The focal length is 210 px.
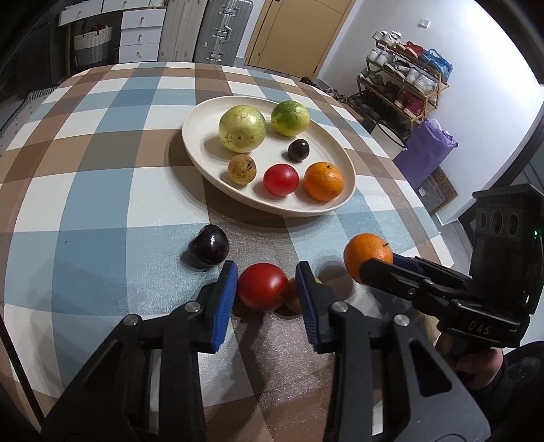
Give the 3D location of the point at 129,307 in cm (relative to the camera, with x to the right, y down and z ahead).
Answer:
(-8.6, 5.9, 10.2)

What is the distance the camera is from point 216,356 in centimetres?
10.4

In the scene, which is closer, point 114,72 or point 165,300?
point 165,300

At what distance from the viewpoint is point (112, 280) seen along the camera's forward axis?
0.347 ft

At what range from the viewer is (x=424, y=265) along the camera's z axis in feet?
0.492

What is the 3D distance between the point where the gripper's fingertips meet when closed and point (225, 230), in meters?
0.048

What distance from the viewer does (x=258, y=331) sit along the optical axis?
0.401 ft

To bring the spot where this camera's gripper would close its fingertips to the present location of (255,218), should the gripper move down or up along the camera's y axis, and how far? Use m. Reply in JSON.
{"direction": "up", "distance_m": 0.030}

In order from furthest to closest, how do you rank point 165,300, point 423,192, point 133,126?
1. point 423,192
2. point 133,126
3. point 165,300

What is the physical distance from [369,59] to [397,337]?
6.326ft

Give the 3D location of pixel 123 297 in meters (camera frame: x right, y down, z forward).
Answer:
(-0.091, 0.054, 0.103)

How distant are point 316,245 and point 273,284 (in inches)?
3.00

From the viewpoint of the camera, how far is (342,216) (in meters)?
0.216

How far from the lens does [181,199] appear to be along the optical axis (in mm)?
162

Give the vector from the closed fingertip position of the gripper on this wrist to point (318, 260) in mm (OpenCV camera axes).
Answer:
(45, 5, 42)

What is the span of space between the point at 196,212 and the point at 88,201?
98mm

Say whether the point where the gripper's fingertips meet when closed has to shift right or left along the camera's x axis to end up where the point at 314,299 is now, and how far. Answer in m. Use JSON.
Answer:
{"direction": "right", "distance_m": 0.022}

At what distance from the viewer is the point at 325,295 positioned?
90 millimetres

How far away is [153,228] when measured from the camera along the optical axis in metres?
0.139

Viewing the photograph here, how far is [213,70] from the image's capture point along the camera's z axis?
1.220 feet

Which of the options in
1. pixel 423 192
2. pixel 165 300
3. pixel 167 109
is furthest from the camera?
pixel 423 192

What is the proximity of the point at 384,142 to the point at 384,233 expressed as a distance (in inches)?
45.46

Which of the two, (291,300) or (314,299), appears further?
(291,300)

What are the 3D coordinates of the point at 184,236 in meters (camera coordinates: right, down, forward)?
(-0.060, 0.017, 0.145)

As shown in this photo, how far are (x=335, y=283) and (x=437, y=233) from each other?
0.288m

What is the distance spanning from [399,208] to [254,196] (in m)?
0.237

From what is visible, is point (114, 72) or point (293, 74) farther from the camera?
point (293, 74)
